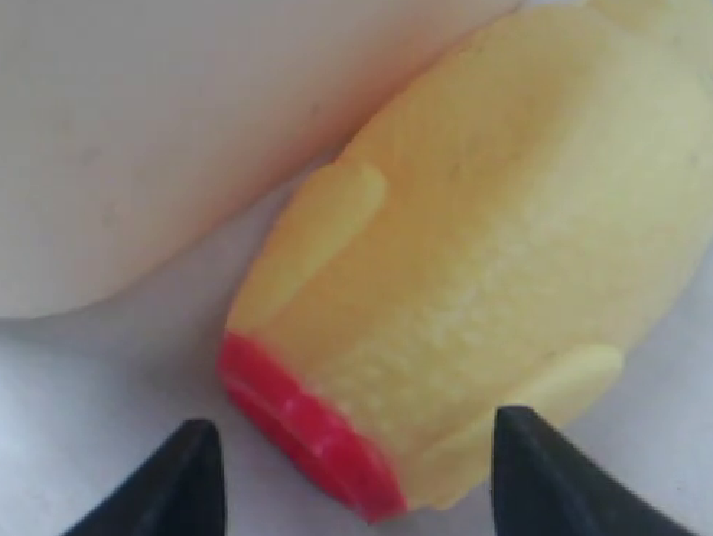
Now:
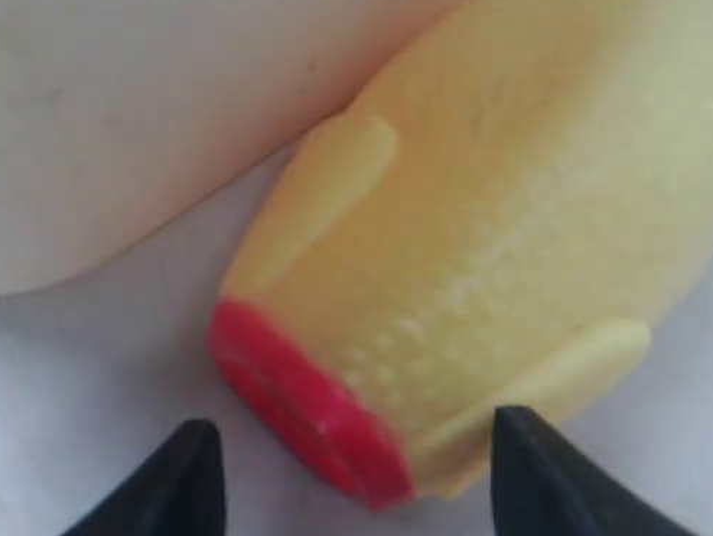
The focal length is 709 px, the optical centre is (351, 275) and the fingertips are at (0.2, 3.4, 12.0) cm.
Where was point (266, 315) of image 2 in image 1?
[267, 348]
